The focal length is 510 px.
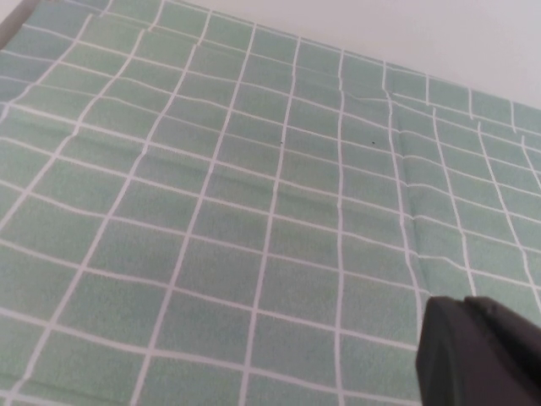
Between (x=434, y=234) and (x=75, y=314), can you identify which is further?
(x=434, y=234)

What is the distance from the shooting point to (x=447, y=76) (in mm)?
512

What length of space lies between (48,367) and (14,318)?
31 millimetres

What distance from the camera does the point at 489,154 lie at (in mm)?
441

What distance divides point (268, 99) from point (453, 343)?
0.348 metres

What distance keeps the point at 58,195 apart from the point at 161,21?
0.751 feet

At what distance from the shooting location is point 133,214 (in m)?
0.300

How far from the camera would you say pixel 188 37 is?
45.3 cm

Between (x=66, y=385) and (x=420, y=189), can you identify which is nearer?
(x=66, y=385)

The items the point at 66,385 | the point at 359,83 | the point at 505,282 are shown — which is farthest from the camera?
the point at 359,83

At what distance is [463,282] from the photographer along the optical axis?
0.328 meters

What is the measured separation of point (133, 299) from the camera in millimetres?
261

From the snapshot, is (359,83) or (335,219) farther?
(359,83)

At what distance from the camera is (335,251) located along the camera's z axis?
319mm

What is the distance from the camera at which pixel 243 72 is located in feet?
1.436

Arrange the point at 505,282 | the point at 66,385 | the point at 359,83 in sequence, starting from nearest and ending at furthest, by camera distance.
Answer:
the point at 66,385 < the point at 505,282 < the point at 359,83

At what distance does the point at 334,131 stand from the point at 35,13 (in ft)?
0.889

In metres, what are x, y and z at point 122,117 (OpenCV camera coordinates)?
(-0.100, -0.064, 0.359)

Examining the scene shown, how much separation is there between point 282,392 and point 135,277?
9.6 centimetres

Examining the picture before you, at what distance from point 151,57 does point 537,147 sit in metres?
0.347

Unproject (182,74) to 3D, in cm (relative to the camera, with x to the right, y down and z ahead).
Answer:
(-6.7, -10.9, 41.3)

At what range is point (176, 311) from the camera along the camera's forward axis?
0.860 feet

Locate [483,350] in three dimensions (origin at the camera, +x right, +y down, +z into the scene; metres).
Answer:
(0.037, 0.024, 0.088)
